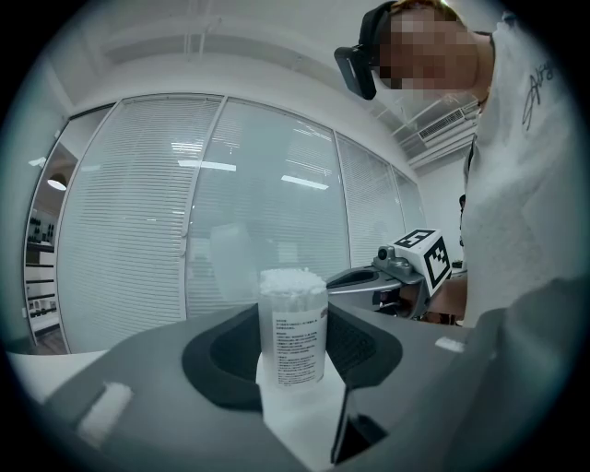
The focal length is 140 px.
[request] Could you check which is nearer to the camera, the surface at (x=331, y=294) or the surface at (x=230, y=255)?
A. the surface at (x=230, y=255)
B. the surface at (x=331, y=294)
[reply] B. the surface at (x=331, y=294)
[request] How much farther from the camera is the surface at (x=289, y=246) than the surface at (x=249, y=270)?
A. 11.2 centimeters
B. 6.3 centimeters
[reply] A. 11.2 centimeters
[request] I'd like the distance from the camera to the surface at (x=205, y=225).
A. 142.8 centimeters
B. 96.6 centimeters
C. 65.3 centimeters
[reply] C. 65.3 centimeters
